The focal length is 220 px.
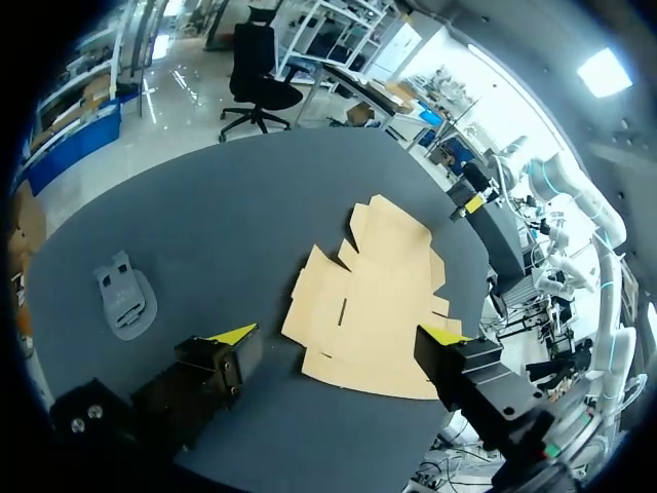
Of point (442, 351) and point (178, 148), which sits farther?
point (178, 148)

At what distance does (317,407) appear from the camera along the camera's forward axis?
8.86 inches

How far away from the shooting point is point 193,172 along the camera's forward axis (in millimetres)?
296

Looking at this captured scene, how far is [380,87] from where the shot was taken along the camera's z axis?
1106 millimetres

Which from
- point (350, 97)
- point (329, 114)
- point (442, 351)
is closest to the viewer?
point (442, 351)

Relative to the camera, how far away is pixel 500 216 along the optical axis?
1.197 m

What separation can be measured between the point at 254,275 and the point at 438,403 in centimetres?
39.6

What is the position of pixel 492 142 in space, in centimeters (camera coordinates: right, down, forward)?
(311.3, -225.7, 309.4)

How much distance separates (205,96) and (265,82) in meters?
0.895

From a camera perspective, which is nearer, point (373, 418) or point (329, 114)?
point (373, 418)

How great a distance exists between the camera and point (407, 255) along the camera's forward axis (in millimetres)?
443

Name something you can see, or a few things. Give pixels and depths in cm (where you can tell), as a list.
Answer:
- box [375, 298]: 35.1 cm
- grey metal phone stand [124, 298]

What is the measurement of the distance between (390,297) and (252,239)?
0.816 ft

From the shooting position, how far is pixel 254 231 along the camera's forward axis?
30.5 centimetres

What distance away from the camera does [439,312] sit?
411 millimetres

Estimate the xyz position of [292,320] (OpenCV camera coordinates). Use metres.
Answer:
(-0.059, 0.086, 0.266)

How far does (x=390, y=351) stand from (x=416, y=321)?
87mm

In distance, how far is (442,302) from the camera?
0.429 meters
